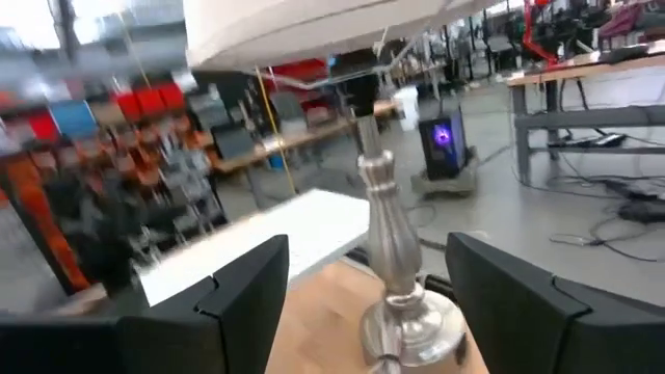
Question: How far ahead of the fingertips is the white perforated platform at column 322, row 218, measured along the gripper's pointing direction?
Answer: 0.355 metres

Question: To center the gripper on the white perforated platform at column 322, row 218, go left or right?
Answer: Left

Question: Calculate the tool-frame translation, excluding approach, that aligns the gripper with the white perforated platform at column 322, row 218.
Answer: Left by 0.028 metres and down by 0.160 metres

